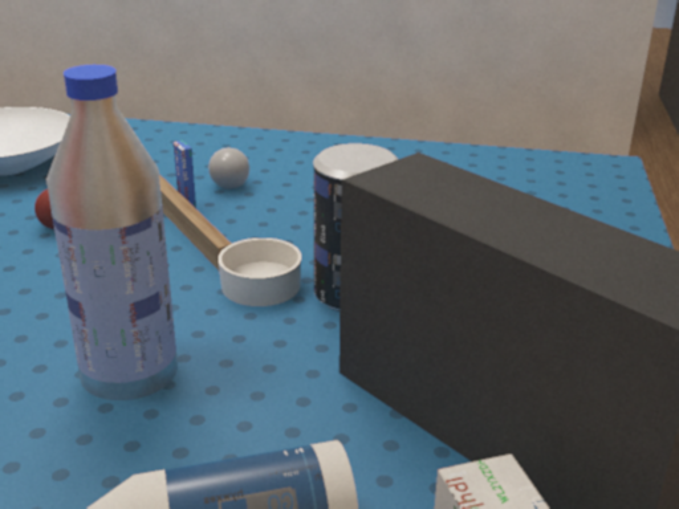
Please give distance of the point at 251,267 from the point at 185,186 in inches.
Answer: 5 inches
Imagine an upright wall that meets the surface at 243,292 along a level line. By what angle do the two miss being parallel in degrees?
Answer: 3°
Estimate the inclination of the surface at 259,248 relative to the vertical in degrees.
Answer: 1°
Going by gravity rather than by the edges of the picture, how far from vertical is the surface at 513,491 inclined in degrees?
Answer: 90°
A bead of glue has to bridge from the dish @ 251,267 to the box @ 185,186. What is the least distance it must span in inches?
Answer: 5 inches
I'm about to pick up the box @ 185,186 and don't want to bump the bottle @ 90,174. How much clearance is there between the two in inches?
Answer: 9 inches
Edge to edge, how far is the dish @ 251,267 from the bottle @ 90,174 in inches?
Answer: 3 inches
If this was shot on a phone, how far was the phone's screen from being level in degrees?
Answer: 61°
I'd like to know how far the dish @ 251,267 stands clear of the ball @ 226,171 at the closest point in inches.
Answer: 6 inches
